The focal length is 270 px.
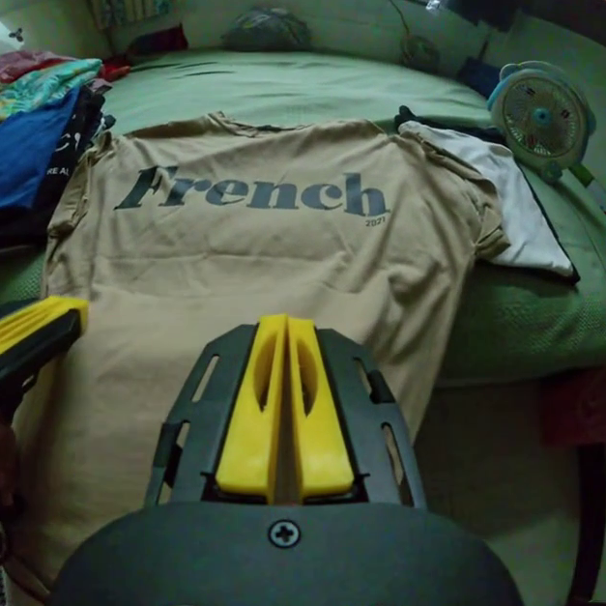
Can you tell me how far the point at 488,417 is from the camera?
69.9 centimetres

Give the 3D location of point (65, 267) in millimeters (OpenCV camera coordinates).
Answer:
(-318, -56, 278)

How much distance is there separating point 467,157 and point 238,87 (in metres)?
0.589

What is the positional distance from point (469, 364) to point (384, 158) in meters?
0.342

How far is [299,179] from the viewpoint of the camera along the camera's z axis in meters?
0.366

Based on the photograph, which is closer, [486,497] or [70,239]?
[70,239]

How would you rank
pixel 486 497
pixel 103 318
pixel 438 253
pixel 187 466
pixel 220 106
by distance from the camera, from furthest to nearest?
pixel 486 497 → pixel 220 106 → pixel 438 253 → pixel 103 318 → pixel 187 466

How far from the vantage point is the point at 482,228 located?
0.276 metres

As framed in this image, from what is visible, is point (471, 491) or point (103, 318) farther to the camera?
point (471, 491)

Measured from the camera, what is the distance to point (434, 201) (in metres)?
0.335

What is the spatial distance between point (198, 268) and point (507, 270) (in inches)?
15.19

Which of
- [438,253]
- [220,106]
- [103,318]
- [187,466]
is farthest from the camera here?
[220,106]

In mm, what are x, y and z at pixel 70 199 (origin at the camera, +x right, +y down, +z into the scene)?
(-359, -171, 312)

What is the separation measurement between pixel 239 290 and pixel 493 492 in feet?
3.089

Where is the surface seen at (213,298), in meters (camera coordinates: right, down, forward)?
(-0.087, -0.006, 0.253)

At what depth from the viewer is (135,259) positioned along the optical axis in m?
0.284

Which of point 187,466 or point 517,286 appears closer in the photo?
point 187,466

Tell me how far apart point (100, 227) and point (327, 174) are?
1.092ft

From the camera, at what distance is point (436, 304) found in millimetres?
268

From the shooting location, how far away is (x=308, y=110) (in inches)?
19.97

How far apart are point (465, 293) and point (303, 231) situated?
0.204 m

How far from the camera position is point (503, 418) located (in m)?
0.697

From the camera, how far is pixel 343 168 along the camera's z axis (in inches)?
15.15
